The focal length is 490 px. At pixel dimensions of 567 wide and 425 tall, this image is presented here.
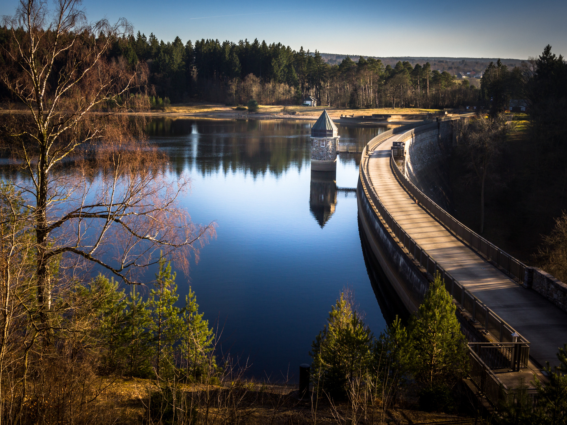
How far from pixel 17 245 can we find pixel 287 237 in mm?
25251

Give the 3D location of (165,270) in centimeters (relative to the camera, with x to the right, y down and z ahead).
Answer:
(-359, 177, 1485)

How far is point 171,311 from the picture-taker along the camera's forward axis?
14135 mm

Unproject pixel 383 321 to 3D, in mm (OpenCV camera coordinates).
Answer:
(4726, 5156, 23116)

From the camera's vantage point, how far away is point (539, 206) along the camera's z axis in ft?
160

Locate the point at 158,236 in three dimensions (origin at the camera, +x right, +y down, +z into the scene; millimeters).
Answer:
(-5809, 1129, 22686)

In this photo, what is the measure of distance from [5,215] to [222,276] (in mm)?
16467

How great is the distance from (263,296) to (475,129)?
51.3 metres

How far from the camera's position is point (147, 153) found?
19923 mm

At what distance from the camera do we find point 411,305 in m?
21.7

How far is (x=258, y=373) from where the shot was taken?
18176 millimetres

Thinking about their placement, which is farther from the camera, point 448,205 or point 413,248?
point 448,205

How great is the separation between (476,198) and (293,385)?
151ft

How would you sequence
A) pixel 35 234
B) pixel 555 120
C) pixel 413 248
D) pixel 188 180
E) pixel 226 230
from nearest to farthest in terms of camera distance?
1. pixel 35 234
2. pixel 188 180
3. pixel 413 248
4. pixel 226 230
5. pixel 555 120

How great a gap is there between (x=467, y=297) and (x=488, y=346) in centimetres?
352

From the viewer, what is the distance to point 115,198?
28893 millimetres

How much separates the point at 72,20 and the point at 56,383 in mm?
8994

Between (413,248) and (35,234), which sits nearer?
(35,234)

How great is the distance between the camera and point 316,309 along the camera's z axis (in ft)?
76.8

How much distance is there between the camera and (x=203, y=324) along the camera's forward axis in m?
14.2

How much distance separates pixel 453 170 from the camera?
7098 centimetres

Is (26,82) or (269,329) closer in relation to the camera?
(26,82)

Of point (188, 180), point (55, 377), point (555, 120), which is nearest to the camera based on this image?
point (55, 377)
